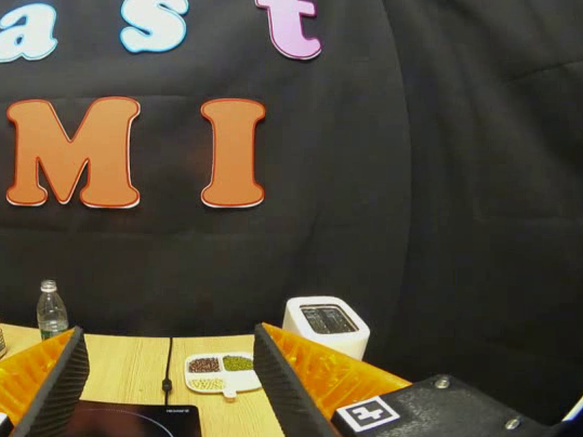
Depth estimate for the point at (243, 74), please. Tell me briefly.
=> 87.1 centimetres.
For this image, determine the depth of the point at (204, 354). Tell me briefly.
=> Somewhere near 72.5 centimetres.
At what distance from the camera does the point at (365, 273) appear? Tell me briefly.
=> Roughly 103.0 centimetres from the viewpoint.
Which object lies further away from the lens, the point at (98, 111) or the point at (50, 287)? Answer in a sentence.
=> I think the point at (98, 111).
How far apart are the point at (50, 287) and the point at (98, 111) in real space, point to point? Tell me briefly.
=> Looks like 52.4 centimetres.
Which one is less deep in the scene, the point at (213, 363) or the point at (233, 34)? Answer in a sentence.
=> The point at (213, 363) is closest.
